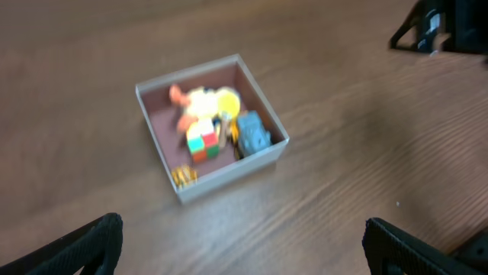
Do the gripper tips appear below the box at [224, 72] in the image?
yes
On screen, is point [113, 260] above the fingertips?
no
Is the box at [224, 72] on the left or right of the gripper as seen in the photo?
left
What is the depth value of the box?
47.7 cm
